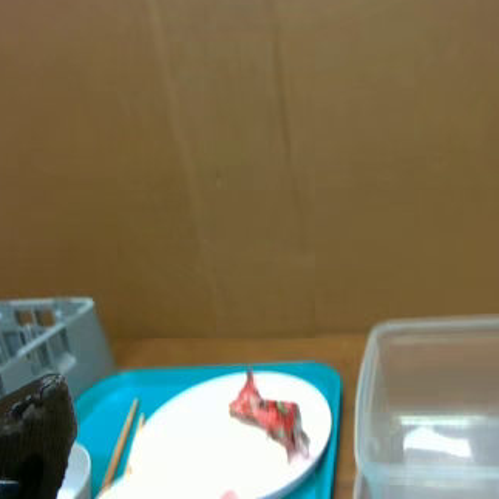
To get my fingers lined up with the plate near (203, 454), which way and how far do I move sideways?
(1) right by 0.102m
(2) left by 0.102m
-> 2
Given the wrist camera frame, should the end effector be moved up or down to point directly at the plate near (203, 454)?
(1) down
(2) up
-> 1
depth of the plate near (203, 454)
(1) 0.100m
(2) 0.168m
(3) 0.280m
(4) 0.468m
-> 4
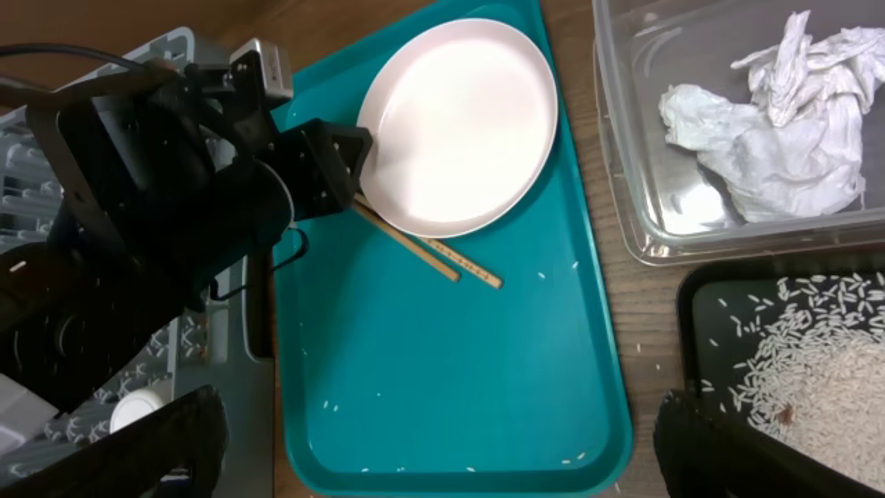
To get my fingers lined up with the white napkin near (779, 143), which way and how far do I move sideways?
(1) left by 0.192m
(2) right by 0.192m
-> 2
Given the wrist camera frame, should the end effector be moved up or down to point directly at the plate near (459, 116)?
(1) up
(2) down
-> 1
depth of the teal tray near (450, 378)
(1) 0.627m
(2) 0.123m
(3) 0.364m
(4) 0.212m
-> 3
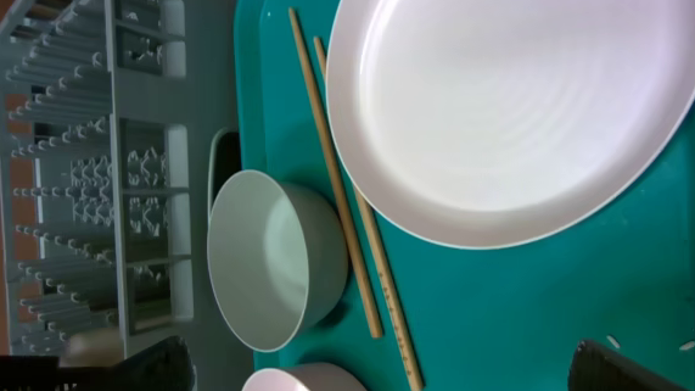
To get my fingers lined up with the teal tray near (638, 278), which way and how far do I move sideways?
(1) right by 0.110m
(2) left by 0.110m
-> 1
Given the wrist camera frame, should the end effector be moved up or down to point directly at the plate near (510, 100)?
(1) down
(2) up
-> 2
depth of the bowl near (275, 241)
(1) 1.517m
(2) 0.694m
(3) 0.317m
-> 3
